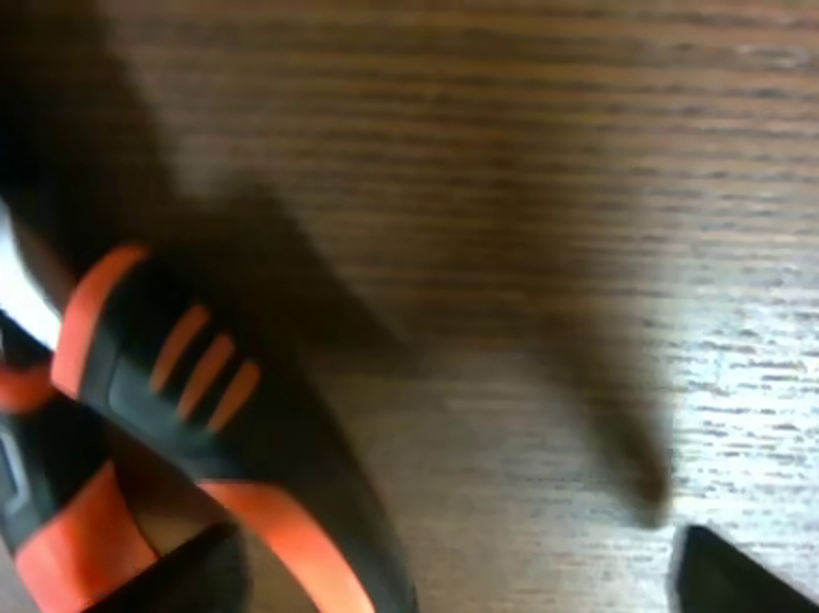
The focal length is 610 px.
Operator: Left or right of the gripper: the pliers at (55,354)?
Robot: left
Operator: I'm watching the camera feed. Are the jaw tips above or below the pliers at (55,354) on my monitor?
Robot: below
